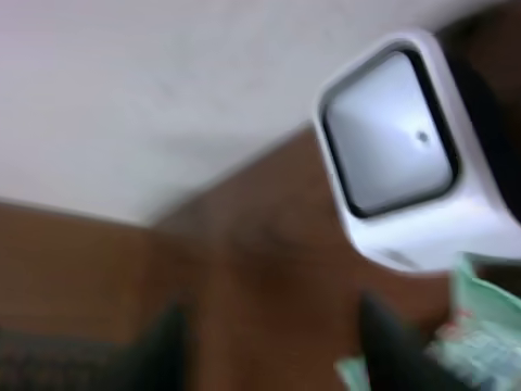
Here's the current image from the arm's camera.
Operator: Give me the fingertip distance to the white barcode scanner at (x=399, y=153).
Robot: ~12.2 cm
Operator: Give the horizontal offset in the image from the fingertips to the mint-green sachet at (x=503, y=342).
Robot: Right 11.5 cm
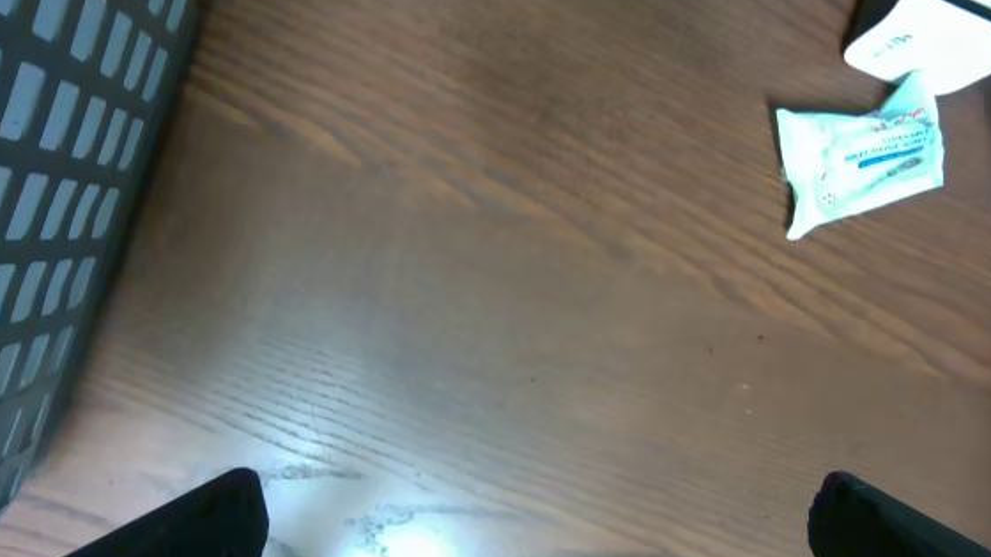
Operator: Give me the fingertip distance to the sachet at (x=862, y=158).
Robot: ~39.9 cm
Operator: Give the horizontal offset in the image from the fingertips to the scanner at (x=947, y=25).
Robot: Right 25.3 cm
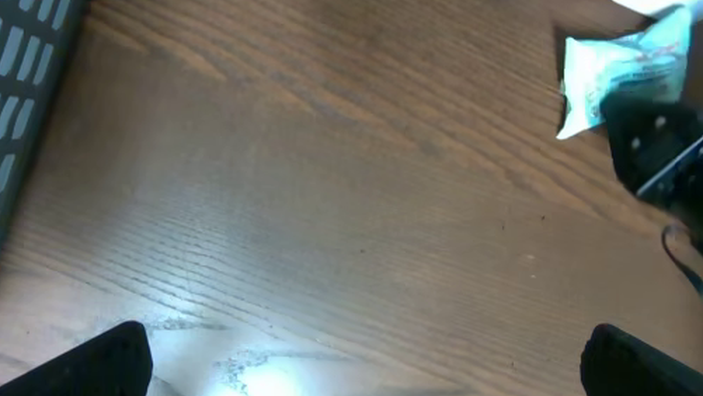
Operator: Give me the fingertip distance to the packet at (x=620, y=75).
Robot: ~38.9 cm
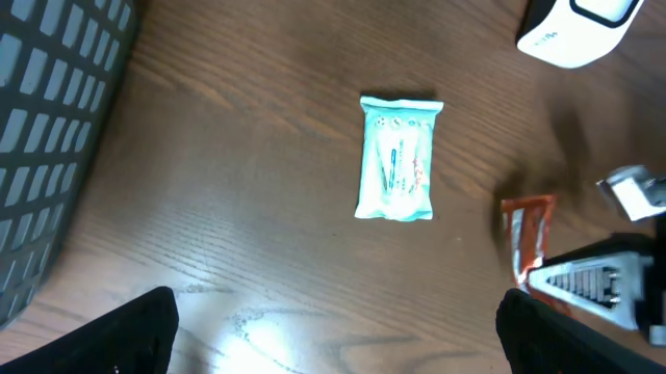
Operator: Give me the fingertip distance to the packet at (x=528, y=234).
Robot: ~30.3 cm
